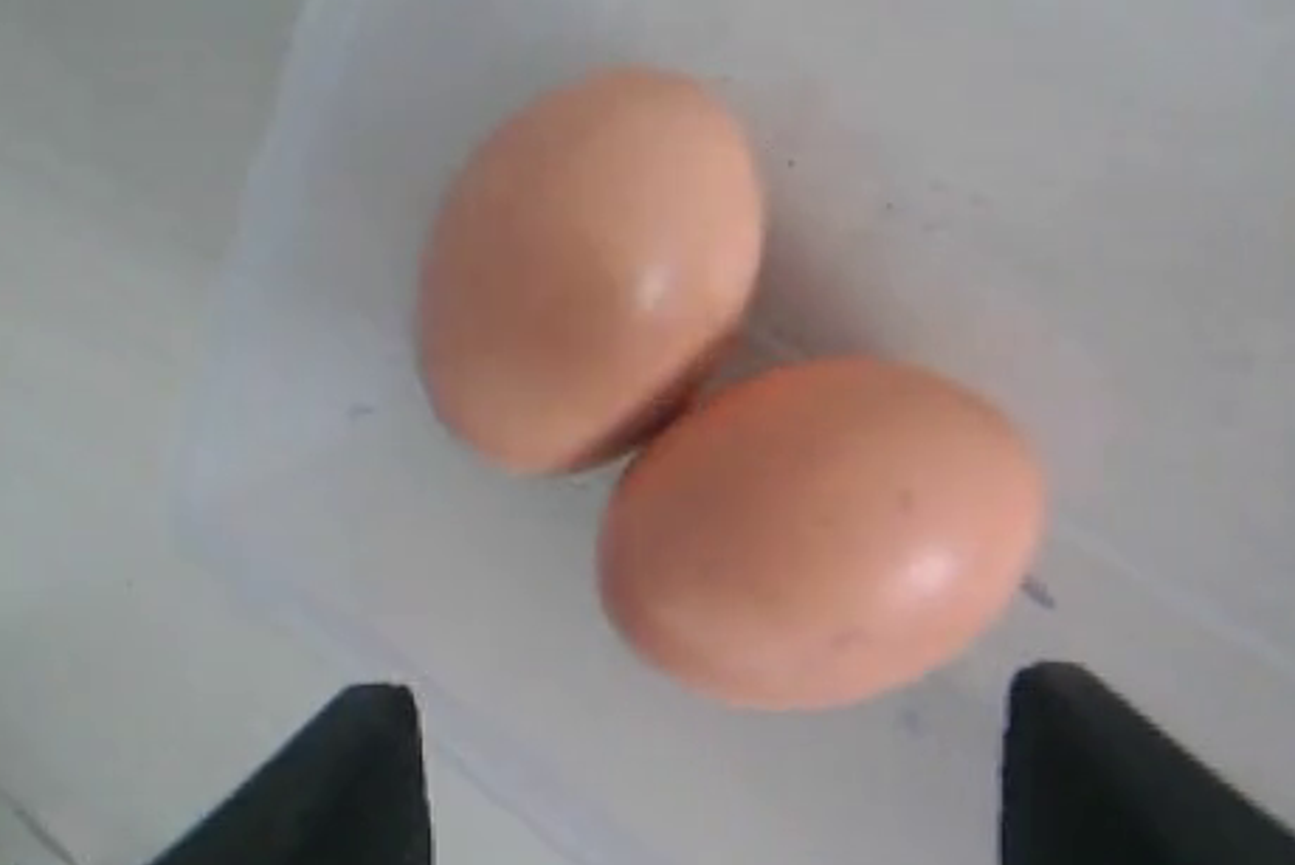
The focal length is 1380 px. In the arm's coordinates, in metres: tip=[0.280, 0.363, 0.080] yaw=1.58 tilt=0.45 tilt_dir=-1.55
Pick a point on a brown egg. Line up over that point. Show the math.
Brown egg: pixel (826, 531)
Where the gripper would land: (882, 555)
Gap right in the image ≈ -0.008 m
Gap up in the image ≈ 0.001 m
Image right, in the arm's axes = (cos(yaw), sin(yaw)) = (cos(1.58), sin(1.58)) = (-0.009, 1.000)
Image up, in the arm's axes = (-sin(yaw), cos(yaw)) = (-1.000, -0.009)
Move = gap right × image right + gap up × image up = -0.008 × (-0.009, 1.000) + 0.001 × (-1.000, -0.009) = (-0.001, -0.008) m
New position = tip + move = (0.280, 0.363) + (-0.001, -0.008) = (0.279, 0.355) m
Length of the move = √((-0.001)² + (-0.008)²) = 0.008 m
Already lined up (within 0.02 m)? 0.008 < 0.02, so yes
